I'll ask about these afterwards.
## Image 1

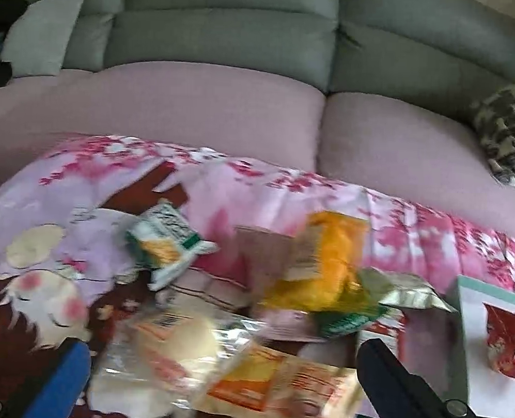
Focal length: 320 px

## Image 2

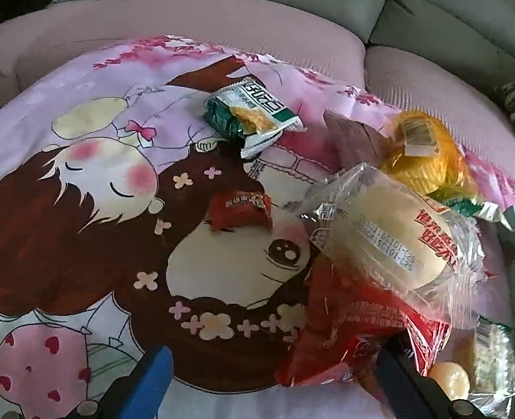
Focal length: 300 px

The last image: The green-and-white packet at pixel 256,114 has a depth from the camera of 0.218 meters.
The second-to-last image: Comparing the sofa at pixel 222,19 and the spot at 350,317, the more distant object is the sofa at pixel 222,19.
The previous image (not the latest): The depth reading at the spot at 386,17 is 0.829 meters.
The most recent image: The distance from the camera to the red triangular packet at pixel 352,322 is 0.102 meters.
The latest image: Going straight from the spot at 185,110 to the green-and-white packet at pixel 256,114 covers 0.061 meters.
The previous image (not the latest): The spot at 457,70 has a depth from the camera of 0.788 meters.
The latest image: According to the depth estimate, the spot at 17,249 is 0.136 meters from the camera.
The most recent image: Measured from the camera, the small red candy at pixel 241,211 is 0.184 meters away.
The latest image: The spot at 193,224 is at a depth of 0.177 meters.
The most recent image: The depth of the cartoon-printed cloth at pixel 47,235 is 0.147 meters.
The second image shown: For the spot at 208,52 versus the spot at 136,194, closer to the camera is the spot at 136,194.
